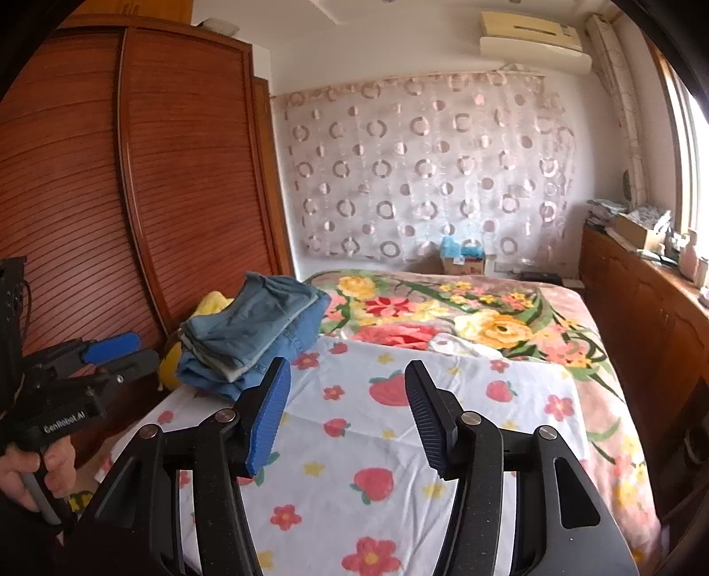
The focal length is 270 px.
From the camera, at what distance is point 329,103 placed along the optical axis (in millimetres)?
1775

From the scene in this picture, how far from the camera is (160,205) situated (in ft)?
2.46

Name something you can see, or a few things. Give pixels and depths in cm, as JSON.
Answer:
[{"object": "bed", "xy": [398, 444], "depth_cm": 31.3}]

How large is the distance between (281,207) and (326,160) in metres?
0.58

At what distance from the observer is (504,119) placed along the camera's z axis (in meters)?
1.38

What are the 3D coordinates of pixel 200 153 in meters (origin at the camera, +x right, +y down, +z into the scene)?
(-0.589, -0.561, 0.874)

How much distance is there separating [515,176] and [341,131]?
1.35m

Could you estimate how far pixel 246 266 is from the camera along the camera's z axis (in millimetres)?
1219

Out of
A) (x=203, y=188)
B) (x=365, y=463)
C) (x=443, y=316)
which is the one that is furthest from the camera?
(x=443, y=316)

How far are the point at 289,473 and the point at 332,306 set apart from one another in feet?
3.23

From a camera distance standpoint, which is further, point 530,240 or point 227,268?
point 530,240

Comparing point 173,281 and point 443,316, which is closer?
point 173,281

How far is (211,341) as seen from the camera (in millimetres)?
392

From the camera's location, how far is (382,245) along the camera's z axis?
2.17 m

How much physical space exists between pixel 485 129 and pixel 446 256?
3.281ft

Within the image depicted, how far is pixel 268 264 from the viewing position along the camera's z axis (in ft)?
4.54

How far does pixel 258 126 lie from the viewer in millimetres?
1138

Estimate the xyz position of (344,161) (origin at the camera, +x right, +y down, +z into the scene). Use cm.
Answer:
(-2.3, -103.3, 196.5)
